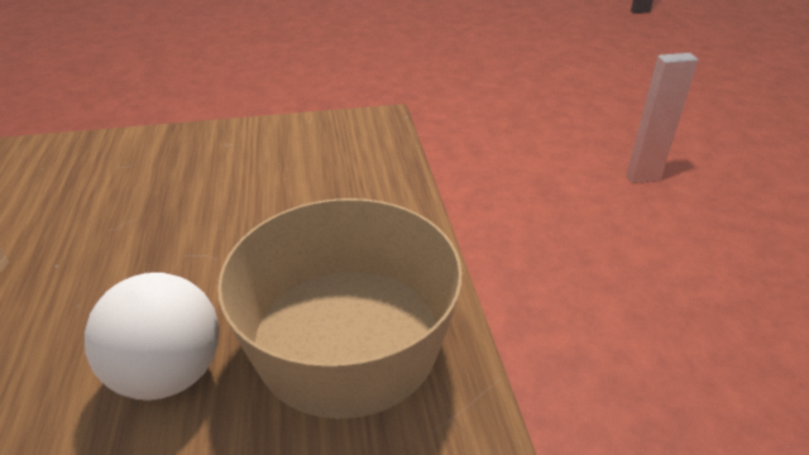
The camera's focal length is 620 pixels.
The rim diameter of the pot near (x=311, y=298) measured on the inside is 0.128 meters.
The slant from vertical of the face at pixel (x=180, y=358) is 15°.
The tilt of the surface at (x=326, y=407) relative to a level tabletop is 78°.
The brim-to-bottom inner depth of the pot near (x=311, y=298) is 0.052 meters.
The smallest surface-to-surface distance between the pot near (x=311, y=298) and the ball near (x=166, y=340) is 0.008 meters.
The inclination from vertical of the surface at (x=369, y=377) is 10°.
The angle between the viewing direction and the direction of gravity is 51°.
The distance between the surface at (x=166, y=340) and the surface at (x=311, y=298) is 0.106 meters.
